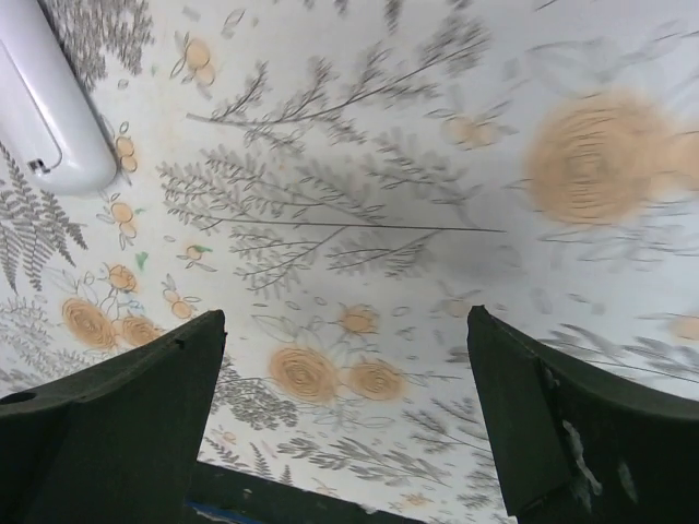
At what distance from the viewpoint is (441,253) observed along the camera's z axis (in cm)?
17.9

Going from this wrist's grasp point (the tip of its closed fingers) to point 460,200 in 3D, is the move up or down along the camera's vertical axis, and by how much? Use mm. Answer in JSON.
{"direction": "up", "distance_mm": 45}

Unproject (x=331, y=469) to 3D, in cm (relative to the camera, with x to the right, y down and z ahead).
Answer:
(-1.2, 13.0, 27.3)

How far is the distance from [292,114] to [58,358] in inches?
10.24

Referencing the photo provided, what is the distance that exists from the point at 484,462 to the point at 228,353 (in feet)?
0.506

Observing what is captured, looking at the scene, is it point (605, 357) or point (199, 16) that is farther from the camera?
point (605, 357)

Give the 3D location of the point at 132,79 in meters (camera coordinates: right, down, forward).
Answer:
(-0.092, -0.079, 0.180)

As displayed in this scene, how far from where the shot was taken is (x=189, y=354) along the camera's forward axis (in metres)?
0.117

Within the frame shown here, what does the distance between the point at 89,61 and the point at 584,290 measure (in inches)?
8.95

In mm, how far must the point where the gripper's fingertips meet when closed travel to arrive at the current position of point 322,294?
59

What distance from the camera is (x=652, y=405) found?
0.230 ft

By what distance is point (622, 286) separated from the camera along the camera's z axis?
16.4cm

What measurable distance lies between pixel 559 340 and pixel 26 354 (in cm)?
35.3

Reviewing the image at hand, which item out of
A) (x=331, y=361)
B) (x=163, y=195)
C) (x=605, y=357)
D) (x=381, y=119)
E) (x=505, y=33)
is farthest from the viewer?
(x=331, y=361)

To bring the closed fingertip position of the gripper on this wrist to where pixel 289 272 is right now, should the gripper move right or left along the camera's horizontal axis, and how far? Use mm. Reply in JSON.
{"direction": "left", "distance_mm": 27}

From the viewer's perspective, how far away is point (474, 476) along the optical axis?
0.239 m

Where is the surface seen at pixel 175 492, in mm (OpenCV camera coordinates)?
(-45, 58, 108)

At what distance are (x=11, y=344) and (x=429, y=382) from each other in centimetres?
30.4

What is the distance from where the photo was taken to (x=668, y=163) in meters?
0.140

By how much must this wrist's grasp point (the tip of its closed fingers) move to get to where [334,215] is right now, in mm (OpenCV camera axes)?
(-5, -41, 35)

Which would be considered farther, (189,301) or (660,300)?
(189,301)

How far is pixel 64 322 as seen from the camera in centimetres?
27.8

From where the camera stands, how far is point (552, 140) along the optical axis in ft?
0.481

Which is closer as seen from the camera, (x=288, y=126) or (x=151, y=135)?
(x=288, y=126)

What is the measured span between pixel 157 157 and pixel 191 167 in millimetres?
18

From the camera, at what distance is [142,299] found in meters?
0.246

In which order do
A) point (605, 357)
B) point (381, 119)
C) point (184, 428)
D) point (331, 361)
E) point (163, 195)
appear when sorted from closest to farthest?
point (184, 428), point (381, 119), point (605, 357), point (163, 195), point (331, 361)
